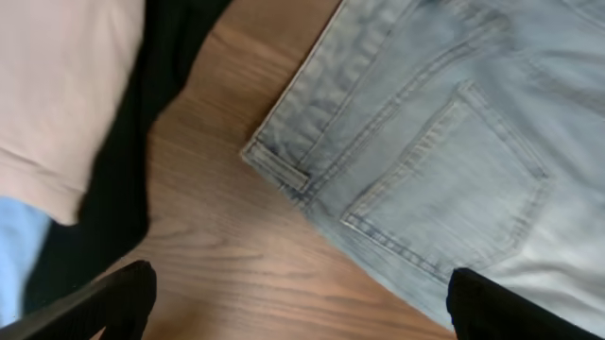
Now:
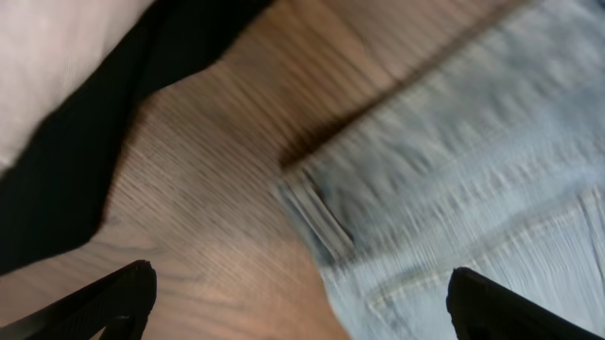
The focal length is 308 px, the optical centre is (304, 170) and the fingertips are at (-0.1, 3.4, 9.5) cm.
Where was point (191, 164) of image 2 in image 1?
[191, 162]
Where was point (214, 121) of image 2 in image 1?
[196, 128]
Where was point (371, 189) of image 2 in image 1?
[305, 136]
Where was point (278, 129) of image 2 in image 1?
[237, 119]
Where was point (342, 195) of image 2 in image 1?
[287, 146]
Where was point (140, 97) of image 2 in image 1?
[145, 127]
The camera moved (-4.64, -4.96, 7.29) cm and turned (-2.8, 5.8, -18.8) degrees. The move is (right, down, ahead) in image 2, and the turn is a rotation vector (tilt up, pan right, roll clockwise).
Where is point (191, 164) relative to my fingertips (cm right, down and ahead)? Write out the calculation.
In image 1: (191, 162)
Lens distortion: small
Corrected for the turn = (191, 162) rotated by (2.8, -5.8, 18.8) degrees = (166, 103)
Disparity in y = 103 - 164 = -61 px
Pixels from centre = 103 - 170 = -67 px
Depth = (focal length * move down - pixels from centre * move ahead) / disparity = (308 * (-4.96) - (-67) * 7.29) / (-61) = (-1527.68 - (-488.43)) / (-61) = -1039.25 / (-61) = 17.0 cm
Right of the camera = (x - centre x) * depth / focal length = (191 - 304) * 17.0 / 308 = -6.2 cm
Down from the camera = (y - centre y) * depth / focal length = (164 - 170) * 17.0 / 308 = -0.3 cm
From the fingertips = (right, down, depth) - fingertips = (-6.2, -0.3, 17.0) - (-0.1, 3.4, 9.5) = (-6.1, -3.7, 7.5) cm
Between the fingers? no
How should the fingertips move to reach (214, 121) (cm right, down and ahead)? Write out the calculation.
In image 1: (196, 128)
Lens distortion: small
Corrected for the turn = (196, 128) rotated by (2.8, -5.8, 18.8) degrees = (182, 71)
Disparity in y = 71 - 121 = -50 px
Pixels from centre = 71 - 170 = -99 px
Depth = (focal length * move down - pixels from centre * move ahead) / disparity = (308 * (-4.96) - (-99) * 7.29) / (-50) = (-1527.68 - (-721.71)) / (-50) = -805.97 / (-50) = 16.1 cm
Right of the camera = (x - centre x) * depth / focal length = (214 - 304) * 16.1 / 308 = -4.7 cm
Down from the camera = (y - centre y) * depth / focal length = (121 - 170) * 16.1 / 308 = -2.6 cm
From the fingertips = (right, down, depth) - fingertips = (-4.7, -2.6, 16.1) - (-0.1, 3.4, 9.5) = (-4.6, -6.0, 6.6) cm
Between the fingers? no
